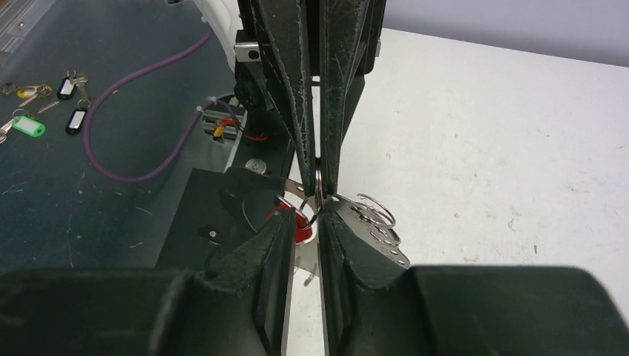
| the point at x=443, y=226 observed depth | 17 inches. |
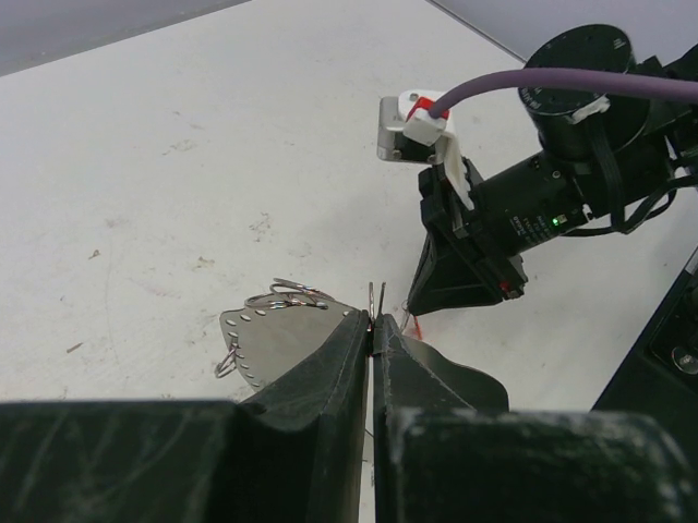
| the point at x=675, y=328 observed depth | 18 inches. |
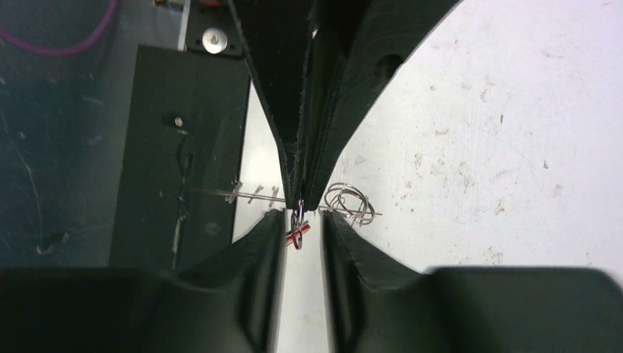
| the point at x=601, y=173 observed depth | 18 inches. |
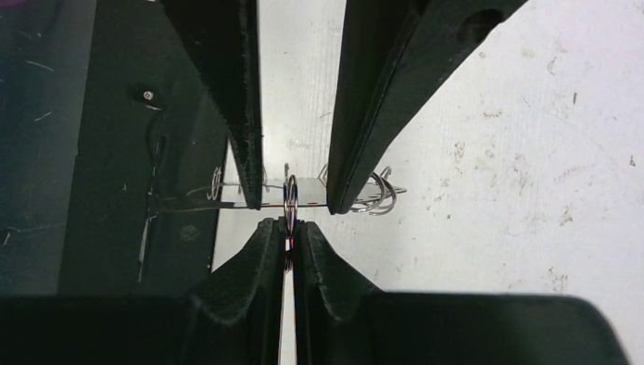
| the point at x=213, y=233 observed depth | 15 inches. |
